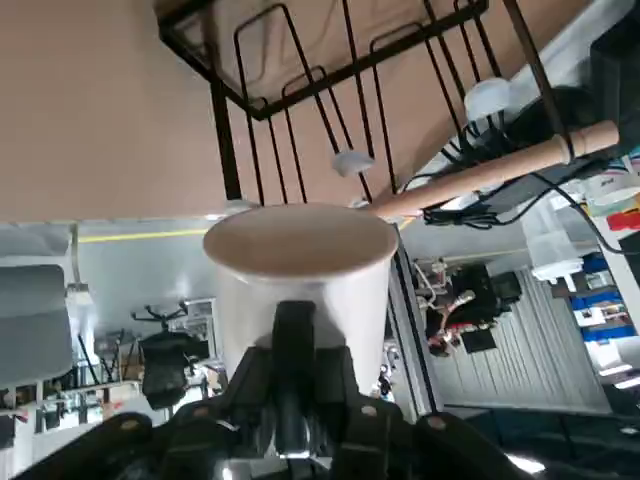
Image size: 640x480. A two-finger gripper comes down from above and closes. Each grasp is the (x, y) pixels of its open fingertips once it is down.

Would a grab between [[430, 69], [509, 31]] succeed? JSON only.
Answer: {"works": true}

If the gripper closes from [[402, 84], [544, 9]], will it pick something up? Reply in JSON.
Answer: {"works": true}

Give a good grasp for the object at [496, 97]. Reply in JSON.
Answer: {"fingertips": [[425, 75], [515, 25]]}

